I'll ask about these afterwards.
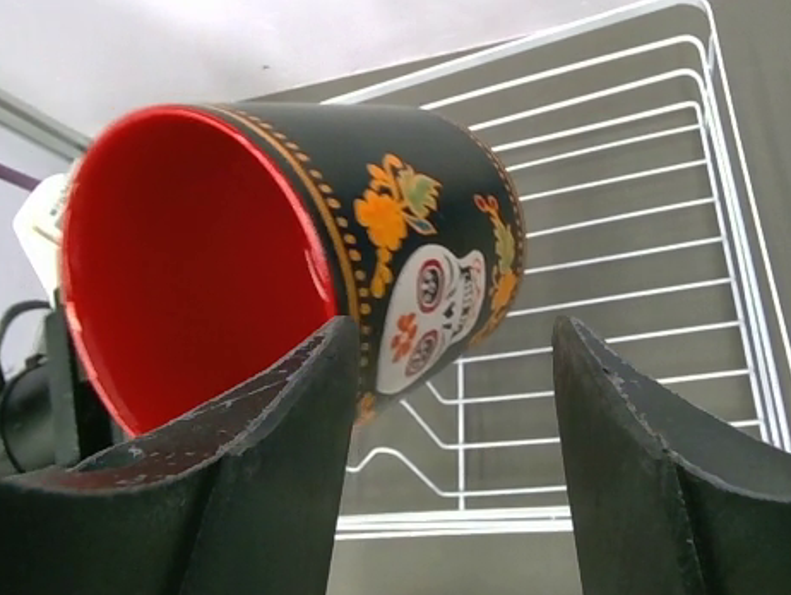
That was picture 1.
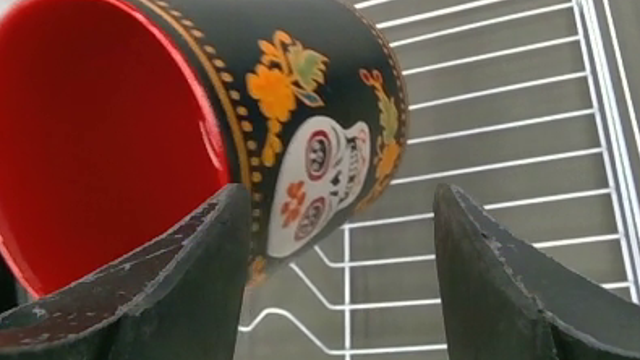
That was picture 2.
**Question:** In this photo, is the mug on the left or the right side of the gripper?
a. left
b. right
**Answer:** a

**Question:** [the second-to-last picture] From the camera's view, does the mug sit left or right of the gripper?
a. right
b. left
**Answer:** b

